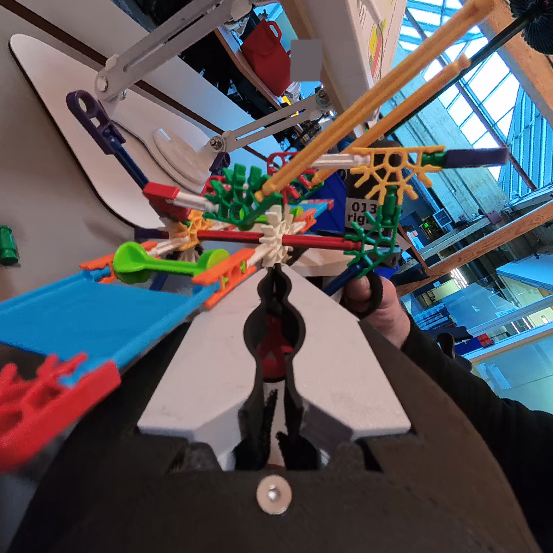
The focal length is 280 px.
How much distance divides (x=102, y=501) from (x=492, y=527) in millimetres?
69

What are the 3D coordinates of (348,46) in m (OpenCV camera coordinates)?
(0.048, -0.152, 0.203)

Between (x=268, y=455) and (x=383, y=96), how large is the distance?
191mm

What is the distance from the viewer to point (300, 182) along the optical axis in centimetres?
15.2

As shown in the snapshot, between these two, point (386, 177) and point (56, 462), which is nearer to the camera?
point (56, 462)

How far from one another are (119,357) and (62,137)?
0.20 m

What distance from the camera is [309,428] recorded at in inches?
2.67

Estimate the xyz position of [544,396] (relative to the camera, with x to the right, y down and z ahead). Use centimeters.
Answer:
(247.1, 111.8, 253.8)

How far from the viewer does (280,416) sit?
204 millimetres

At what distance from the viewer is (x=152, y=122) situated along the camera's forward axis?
0.29 metres

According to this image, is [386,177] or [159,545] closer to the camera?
[159,545]

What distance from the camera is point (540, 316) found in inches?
167.53

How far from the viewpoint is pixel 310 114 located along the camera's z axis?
310mm

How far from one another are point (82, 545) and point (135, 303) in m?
0.06

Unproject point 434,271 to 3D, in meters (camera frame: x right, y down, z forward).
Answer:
(2.126, -0.043, 3.845)

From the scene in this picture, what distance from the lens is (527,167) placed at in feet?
16.28

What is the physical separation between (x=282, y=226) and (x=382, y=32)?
1.003 ft

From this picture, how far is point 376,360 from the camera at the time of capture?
0.258 feet

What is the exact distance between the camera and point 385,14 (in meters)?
0.31

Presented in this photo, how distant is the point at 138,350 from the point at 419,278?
3469 millimetres
